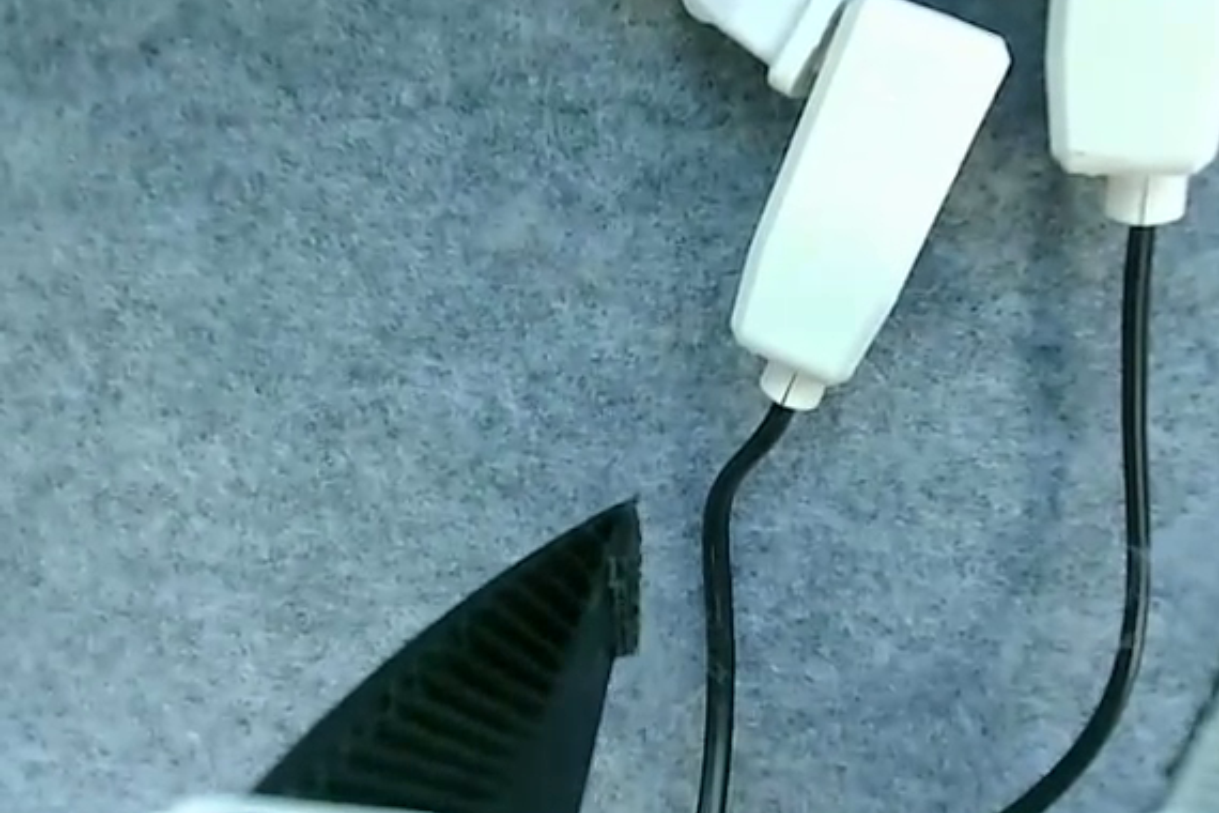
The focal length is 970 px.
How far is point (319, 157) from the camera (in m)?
0.18
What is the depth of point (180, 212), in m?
0.19
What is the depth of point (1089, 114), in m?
0.13
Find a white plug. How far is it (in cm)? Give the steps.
Position in the image: (909, 78)
Edge pixels: (770, 394), (936, 14)
Size in the image = √((936 − 770)² + (394 − 14)²) = 415 px
Real size ≈ 6.0 cm
Distance from the camera = focal length × real size ÷ size in the image = 970 × 6.0 ÷ 415 = 14.0 cm
